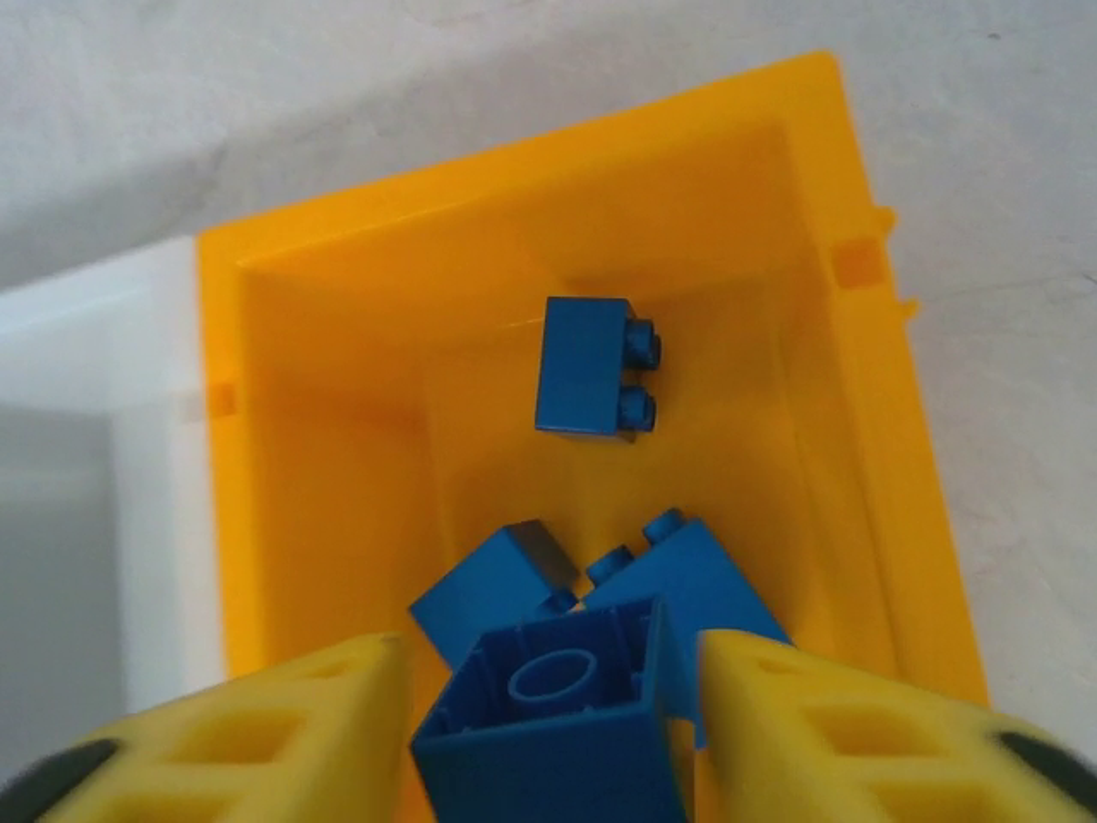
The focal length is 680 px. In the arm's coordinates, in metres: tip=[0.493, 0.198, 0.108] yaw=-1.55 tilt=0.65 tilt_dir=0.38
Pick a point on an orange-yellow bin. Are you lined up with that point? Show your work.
Orange-yellow bin: at (857, 395)
Spot straight below the gripper: (573, 648)
Gap right in the image ~ 0.044 m
Gap up in the image ~ 0.037 m
Image right, in the arm's axes = (cos(yaw), sin(yaw)) = (cos(-1.55), sin(-1.55)) = (0.021, -1.000)
Image up, in the arm's axes = (-sin(yaw), cos(yaw)) = (1.000, 0.021)
Move = gap right * image right + gap up * image up = 0.044 * (0.021, -1.000) + 0.037 * (1.000, 0.021) = (0.038, -0.043) m
Target = tip + move = (0.493, 0.198) + (0.038, -0.043) = (0.531, 0.155) m
Length of the move = sqrt(0.038**2 + (-0.043)**2) = 0.057 m
Lined up (within 0.02 m)? 0.057 >= 0.02, so no
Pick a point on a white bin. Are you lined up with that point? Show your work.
White bin: at (95, 446)
Spot straight below the gripper: (573, 648)
Gap right in the image ~ -0.176 m
Gap up in the image ~ 0.045 m
Image right, in the arm's axes = (cos(yaw), sin(yaw)) = (cos(-1.55), sin(-1.55)) = (0.021, -1.000)
Image up, in the arm's axes = (-sin(yaw), cos(yaw)) = (1.000, 0.021)
Move = gap right * image right + gap up * image up = -0.176 * (0.021, -1.000) + 0.045 * (1.000, 0.021) = (0.041, 0.177) m
Target = tip + move = (0.493, 0.198) + (0.041, 0.177) = (0.534, 0.375) m
Length of the move = sqrt(0.041**2 + 0.177**2) = 0.182 m
Lined up (within 0.02 m)? 0.182 >= 0.02, so no
